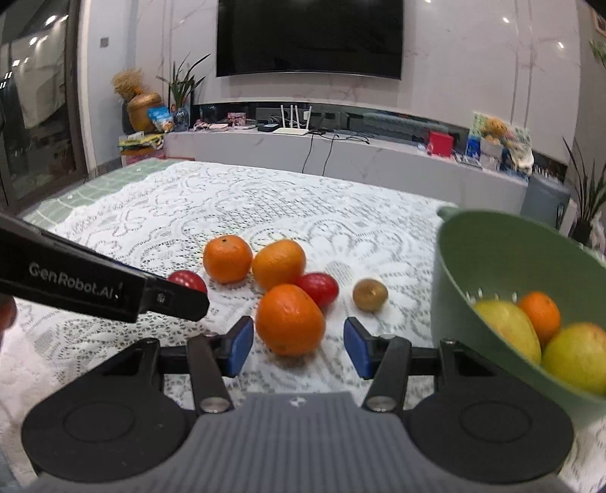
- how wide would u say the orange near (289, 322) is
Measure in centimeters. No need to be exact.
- 4 cm
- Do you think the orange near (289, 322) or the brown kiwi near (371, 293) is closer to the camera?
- The orange
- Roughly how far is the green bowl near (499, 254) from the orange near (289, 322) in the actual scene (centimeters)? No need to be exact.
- 20 cm
